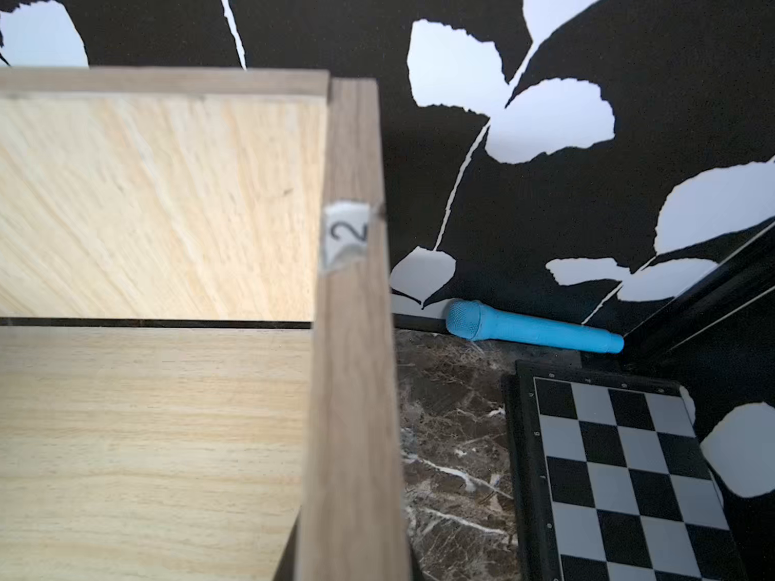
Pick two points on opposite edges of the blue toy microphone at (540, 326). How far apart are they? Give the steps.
True span ≈ 23.1 cm
Opposite edges: (446, 318), (616, 334)
Span in pixels = √((616 - 446)² + (334 - 318)²) = 171 px
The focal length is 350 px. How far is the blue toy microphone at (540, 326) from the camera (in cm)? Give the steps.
Depth = focal length × true span / span in pixels = 350 × 23.1 / 171 = 47.3 cm
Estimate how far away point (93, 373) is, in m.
0.172
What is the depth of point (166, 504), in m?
0.151
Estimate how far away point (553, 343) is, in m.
0.448
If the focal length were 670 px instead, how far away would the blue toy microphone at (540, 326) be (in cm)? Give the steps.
Depth = focal length × true span / span in pixels = 670 × 23.1 / 171 = 90.5 cm
